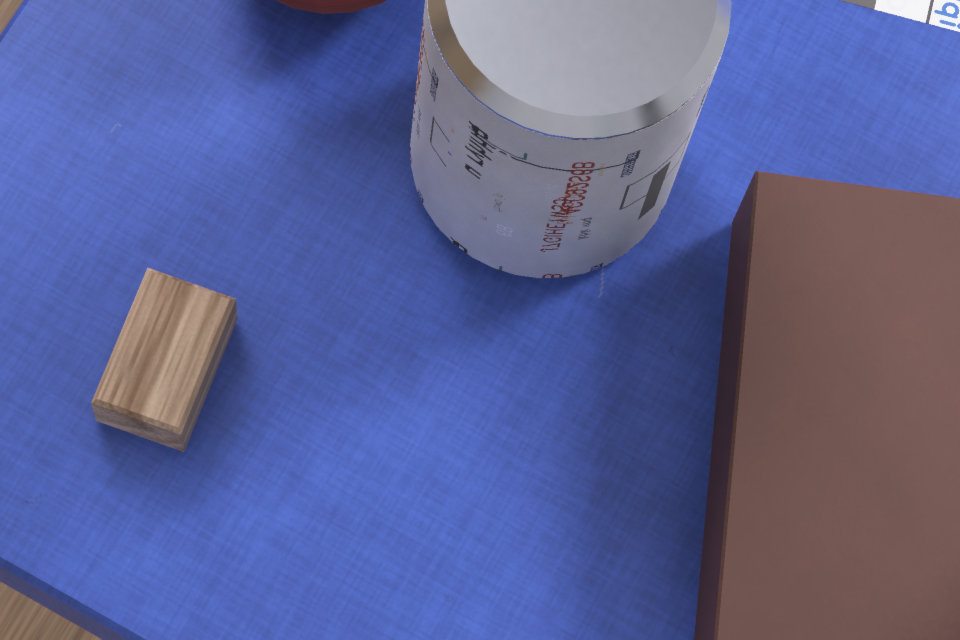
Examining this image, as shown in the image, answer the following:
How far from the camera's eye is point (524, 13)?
0.61m

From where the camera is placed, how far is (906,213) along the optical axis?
0.68 m

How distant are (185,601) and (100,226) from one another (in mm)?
108

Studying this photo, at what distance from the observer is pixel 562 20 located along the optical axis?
24.04 inches

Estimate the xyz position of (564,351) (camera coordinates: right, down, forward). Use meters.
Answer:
(0.023, 0.009, 0.701)

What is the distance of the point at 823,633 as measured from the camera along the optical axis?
0.64 metres

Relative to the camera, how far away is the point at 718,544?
653 mm

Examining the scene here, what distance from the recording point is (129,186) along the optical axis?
70.7cm

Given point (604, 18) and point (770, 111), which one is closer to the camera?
point (604, 18)

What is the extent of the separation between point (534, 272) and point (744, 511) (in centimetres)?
9.5

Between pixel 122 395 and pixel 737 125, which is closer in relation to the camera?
pixel 122 395

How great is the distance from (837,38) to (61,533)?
0.857ft

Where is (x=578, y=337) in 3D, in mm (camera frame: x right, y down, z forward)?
(27, 5, 702)

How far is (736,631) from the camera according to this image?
0.64 m

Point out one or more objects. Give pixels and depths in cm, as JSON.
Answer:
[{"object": "can", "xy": [557, 123], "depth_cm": 60.4}]

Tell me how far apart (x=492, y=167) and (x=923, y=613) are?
0.511ft

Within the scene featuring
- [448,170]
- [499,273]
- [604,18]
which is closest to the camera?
[604,18]

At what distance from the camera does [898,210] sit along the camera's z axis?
26.62 inches
